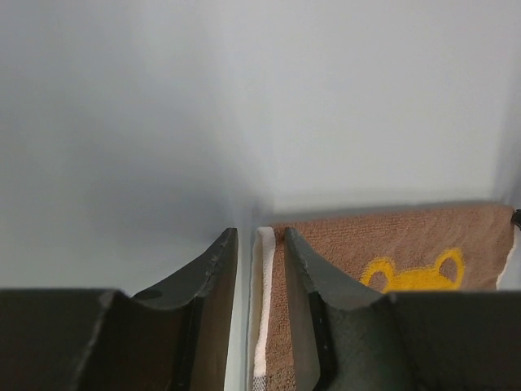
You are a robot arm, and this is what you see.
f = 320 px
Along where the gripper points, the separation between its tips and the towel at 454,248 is 3.5 centimeters.
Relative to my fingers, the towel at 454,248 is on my right.
